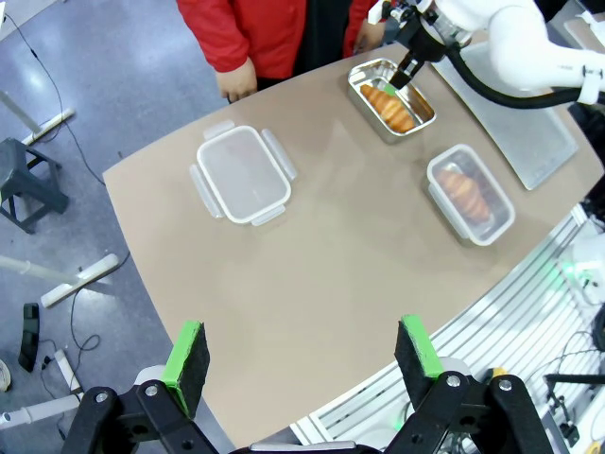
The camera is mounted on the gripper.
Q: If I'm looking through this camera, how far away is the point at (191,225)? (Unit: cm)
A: Close to 60.6 cm.
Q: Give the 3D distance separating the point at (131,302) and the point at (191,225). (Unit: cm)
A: roughly 102.4 cm
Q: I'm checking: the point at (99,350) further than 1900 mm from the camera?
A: No.
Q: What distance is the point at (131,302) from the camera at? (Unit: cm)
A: I'd say 139.4 cm.
